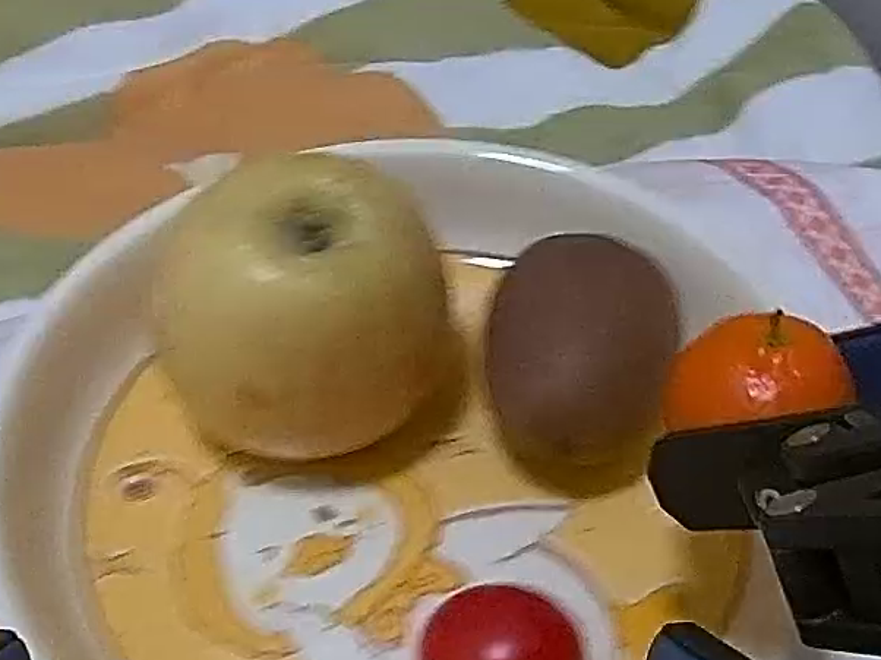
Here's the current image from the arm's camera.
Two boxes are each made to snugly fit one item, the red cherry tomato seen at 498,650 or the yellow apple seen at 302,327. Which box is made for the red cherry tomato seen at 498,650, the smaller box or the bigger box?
The smaller box
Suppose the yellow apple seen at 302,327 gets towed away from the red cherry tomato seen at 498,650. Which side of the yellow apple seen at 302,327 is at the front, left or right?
Left
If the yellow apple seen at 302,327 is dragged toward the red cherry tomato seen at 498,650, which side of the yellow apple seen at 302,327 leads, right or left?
Right
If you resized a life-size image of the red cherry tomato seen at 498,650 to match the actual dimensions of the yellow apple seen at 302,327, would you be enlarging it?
Yes
